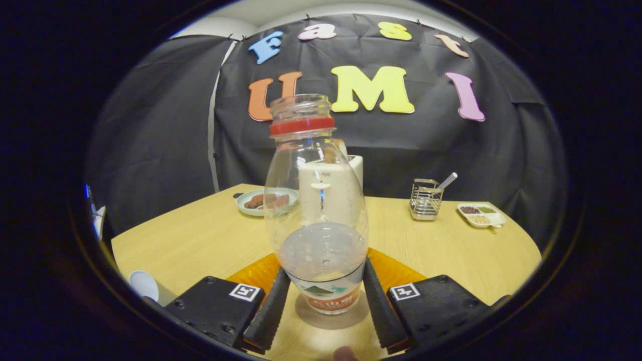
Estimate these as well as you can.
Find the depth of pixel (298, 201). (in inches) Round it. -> 3 inches
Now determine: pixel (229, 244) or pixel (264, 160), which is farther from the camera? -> pixel (264, 160)
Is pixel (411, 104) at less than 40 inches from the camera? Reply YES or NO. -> YES
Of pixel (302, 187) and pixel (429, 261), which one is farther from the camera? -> pixel (429, 261)
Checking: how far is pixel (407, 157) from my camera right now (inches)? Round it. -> 22 inches
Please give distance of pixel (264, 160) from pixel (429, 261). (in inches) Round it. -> 31 inches
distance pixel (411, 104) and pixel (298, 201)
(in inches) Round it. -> 26 inches
